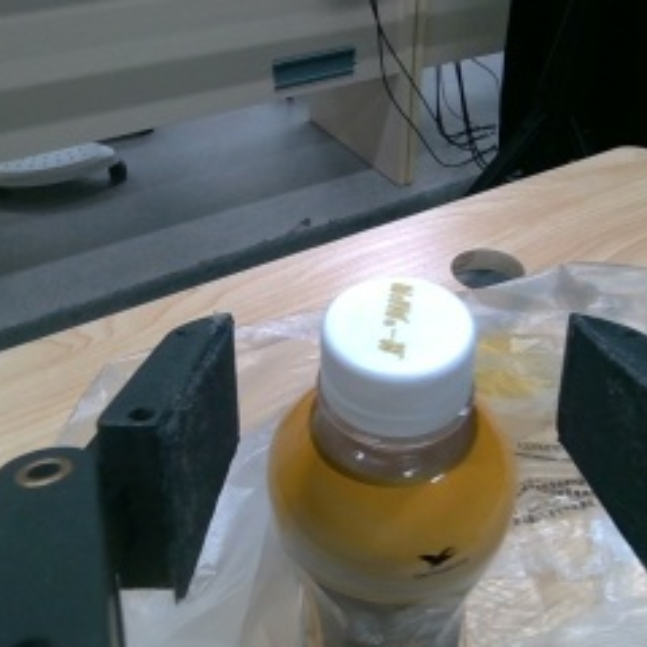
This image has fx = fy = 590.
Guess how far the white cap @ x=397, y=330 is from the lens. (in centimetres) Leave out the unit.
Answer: 10.8
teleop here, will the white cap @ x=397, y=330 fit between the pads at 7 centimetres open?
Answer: yep
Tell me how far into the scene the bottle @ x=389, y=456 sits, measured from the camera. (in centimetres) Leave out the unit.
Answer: 11.3
